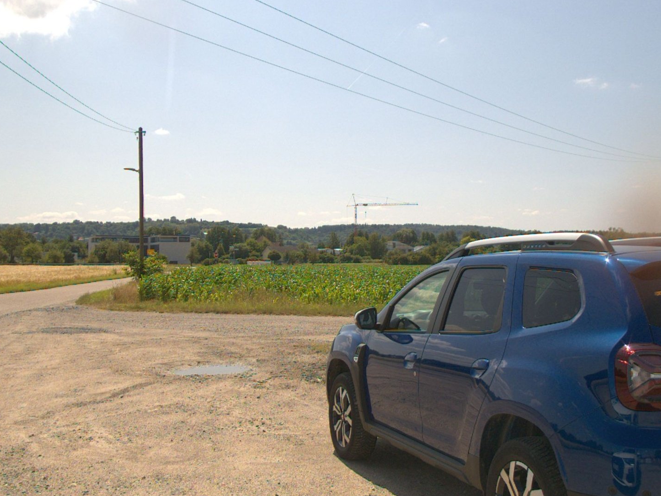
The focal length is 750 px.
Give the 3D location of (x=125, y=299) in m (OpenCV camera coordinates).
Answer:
(-6.61, 1.57, 24.04)

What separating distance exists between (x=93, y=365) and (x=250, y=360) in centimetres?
238

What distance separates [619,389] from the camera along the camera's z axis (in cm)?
319

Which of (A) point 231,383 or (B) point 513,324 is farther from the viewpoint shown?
(A) point 231,383

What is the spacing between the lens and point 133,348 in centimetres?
1322

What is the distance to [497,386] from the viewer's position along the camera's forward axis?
12.9 ft

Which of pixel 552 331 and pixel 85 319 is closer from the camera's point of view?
pixel 552 331

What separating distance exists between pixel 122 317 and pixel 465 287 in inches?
654

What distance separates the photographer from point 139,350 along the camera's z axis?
1286 centimetres

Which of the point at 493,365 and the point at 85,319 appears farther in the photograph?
the point at 85,319

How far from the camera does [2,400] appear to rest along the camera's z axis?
8368mm

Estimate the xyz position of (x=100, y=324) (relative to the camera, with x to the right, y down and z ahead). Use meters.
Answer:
(-5.51, 1.75, 17.90)

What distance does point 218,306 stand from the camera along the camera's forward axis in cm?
2124

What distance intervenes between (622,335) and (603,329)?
0.38 ft

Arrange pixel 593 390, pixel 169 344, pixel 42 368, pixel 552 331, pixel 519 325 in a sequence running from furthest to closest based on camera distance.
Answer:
1. pixel 169 344
2. pixel 42 368
3. pixel 519 325
4. pixel 552 331
5. pixel 593 390

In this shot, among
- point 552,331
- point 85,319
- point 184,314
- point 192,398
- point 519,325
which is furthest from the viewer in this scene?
point 184,314

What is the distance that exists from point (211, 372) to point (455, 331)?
271 inches

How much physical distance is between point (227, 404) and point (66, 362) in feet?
13.8

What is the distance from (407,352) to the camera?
5.06 m

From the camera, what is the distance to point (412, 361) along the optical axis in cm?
511

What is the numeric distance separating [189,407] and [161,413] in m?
0.42

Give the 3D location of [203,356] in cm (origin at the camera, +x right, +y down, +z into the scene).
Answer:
(-208, 169, 1223)

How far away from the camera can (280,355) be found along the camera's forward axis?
40.8 feet
